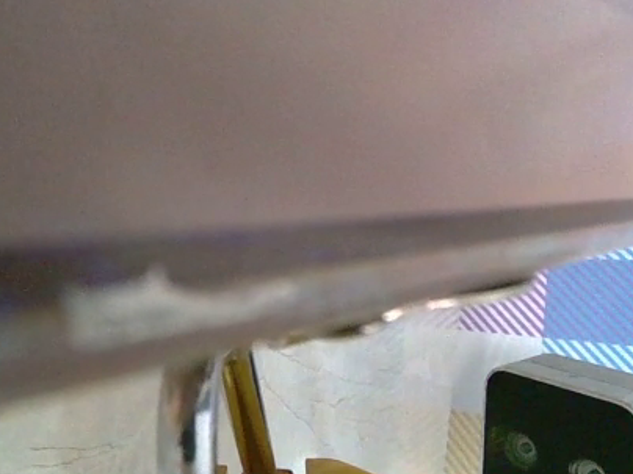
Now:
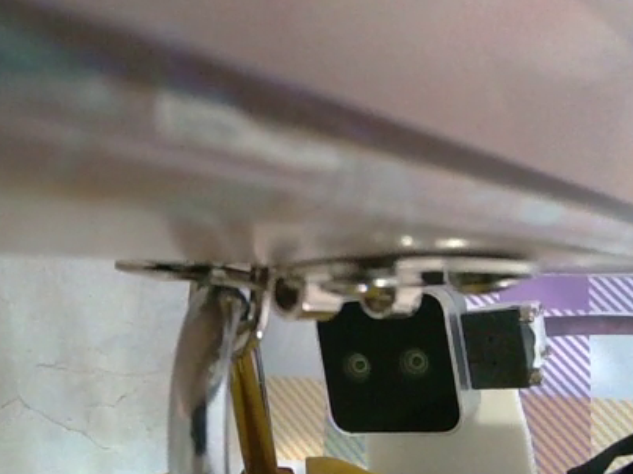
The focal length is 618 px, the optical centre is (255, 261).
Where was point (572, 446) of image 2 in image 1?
out of view
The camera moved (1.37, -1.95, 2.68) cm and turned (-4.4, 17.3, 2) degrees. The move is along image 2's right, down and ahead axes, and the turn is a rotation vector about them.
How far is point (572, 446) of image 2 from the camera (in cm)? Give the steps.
In image 1: out of view, so can't triangulate
Depth by eye ≈ 60.3 cm
